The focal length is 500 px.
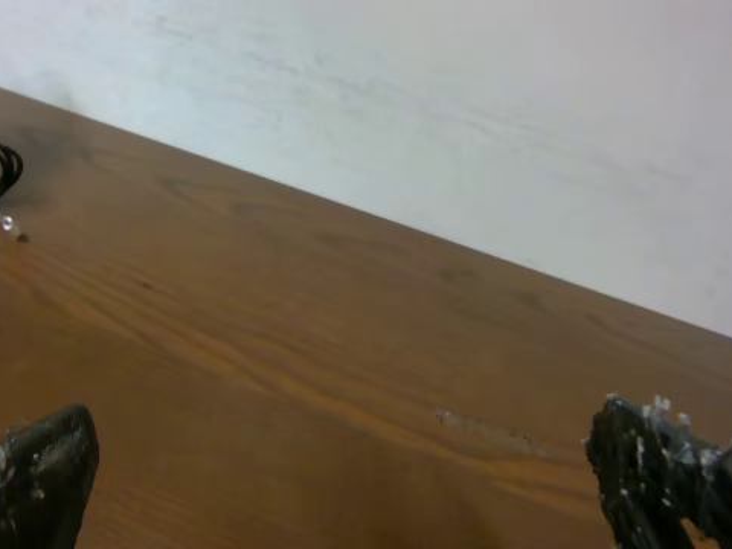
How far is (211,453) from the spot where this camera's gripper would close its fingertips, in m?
0.222

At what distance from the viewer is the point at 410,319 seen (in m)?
0.472

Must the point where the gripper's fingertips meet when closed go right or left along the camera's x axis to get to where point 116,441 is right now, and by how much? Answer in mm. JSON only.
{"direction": "left", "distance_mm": 137}

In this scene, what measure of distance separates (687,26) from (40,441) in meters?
0.637

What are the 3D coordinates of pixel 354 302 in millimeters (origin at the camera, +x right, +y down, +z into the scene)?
(-12, 26, 468)

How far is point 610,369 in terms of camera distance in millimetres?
497

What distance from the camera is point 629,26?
521mm

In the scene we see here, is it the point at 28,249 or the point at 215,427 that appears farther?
the point at 28,249

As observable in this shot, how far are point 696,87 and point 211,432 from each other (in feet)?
1.891

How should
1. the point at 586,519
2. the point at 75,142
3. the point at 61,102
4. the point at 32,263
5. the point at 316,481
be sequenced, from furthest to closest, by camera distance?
1. the point at 61,102
2. the point at 75,142
3. the point at 32,263
4. the point at 586,519
5. the point at 316,481

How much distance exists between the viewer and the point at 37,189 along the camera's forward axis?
0.479 metres

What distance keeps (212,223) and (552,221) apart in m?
0.406

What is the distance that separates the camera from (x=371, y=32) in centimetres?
56.8

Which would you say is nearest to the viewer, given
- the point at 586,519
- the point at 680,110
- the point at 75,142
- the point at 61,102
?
the point at 586,519

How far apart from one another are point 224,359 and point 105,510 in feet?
0.433

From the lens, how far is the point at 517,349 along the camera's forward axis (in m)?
0.481

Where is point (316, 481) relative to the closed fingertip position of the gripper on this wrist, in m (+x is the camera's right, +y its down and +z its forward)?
(-0.023, 0.088, 0.198)

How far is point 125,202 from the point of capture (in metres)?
0.505

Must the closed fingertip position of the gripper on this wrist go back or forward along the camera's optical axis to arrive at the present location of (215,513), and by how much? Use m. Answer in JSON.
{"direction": "forward", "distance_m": 0.163}

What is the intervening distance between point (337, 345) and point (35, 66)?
2.040 ft

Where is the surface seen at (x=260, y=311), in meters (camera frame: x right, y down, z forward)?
(-0.090, 0.032, 0.415)

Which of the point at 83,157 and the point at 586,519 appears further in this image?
the point at 83,157

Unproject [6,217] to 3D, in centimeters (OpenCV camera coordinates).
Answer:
(-31.7, -5.1, 41.3)

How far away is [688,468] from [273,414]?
0.284 m

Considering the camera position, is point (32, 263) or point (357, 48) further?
point (357, 48)

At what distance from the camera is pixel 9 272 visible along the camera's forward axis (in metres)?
0.363

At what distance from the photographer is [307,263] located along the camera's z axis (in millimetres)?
507
